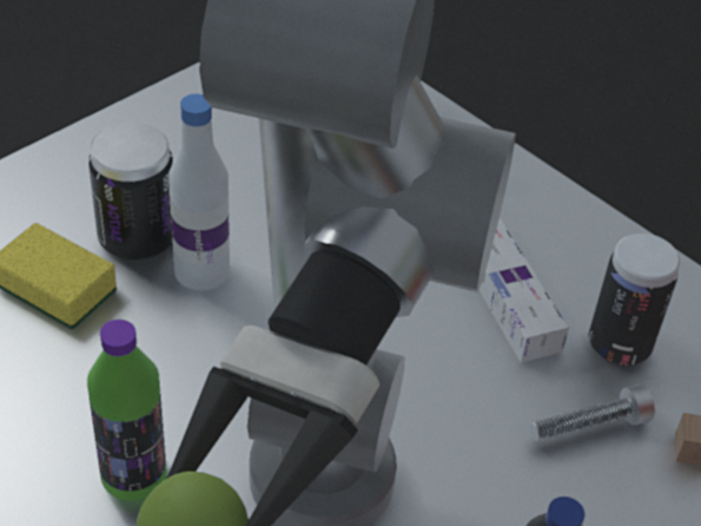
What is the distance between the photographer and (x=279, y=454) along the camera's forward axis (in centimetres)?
118.5

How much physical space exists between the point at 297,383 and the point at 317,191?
0.395 ft

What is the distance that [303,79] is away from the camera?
71.4 centimetres

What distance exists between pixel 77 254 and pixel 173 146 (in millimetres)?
241

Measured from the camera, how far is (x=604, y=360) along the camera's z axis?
4.378 feet

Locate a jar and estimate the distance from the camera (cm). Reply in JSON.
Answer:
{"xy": [131, 190], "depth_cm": 131.9}

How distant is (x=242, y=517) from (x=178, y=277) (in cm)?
67.0

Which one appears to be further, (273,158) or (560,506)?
(560,506)

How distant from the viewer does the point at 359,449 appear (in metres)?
1.074

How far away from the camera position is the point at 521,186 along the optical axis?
4.982 feet

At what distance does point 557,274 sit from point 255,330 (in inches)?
27.01

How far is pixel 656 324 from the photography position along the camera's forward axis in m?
1.289

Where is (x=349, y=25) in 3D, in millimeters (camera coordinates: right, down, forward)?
(-1, -130, 701)

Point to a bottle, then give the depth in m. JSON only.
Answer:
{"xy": [126, 414], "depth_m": 1.091}

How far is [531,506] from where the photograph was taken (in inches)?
47.30

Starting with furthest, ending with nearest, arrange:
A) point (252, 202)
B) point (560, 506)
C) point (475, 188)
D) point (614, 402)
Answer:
point (252, 202) → point (614, 402) → point (560, 506) → point (475, 188)

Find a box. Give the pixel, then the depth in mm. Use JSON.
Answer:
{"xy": [521, 301], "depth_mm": 1333}

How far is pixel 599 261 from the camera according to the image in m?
1.438

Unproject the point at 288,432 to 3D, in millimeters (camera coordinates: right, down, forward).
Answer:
(-53, 144, 1085)

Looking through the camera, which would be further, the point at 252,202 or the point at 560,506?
the point at 252,202
